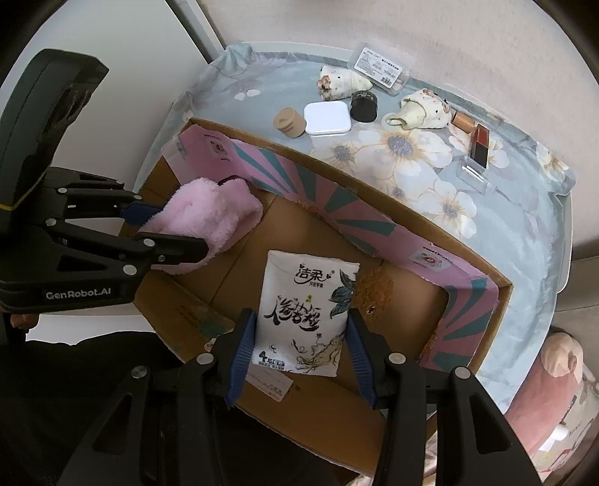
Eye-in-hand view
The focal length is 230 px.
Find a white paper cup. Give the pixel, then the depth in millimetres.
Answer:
I'd need a view that shows the white paper cup, and this one doesn't.
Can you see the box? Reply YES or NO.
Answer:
YES
